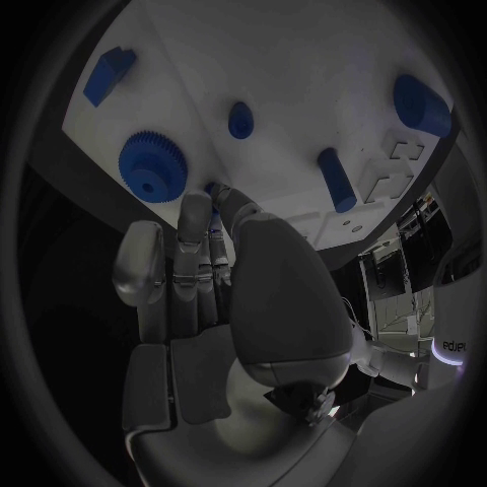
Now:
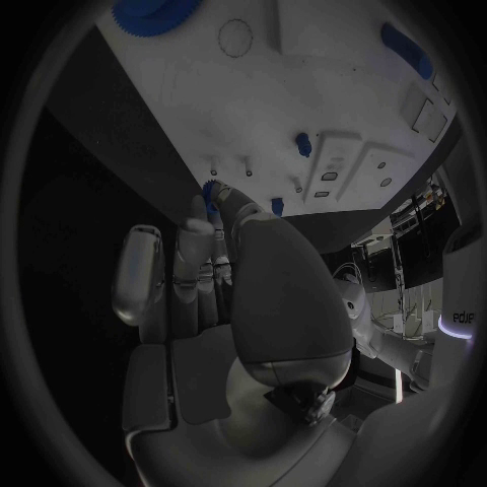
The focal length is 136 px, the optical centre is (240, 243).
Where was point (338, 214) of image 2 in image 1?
[322, 250]
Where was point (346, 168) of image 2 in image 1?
[315, 230]
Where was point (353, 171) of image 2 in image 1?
[321, 231]
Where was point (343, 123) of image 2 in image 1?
[302, 210]
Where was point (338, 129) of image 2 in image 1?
[299, 214]
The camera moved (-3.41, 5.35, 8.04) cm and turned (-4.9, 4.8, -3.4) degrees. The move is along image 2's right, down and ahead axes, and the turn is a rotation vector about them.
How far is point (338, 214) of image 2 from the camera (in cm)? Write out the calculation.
Match in image 1: (322, 250)
Lens distortion: too large to triangulate
Estimated depth ≈ 26.7 cm
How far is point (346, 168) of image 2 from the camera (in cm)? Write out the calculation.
Match in image 1: (315, 230)
Lens distortion: too large to triangulate
Estimated depth ≈ 14.5 cm
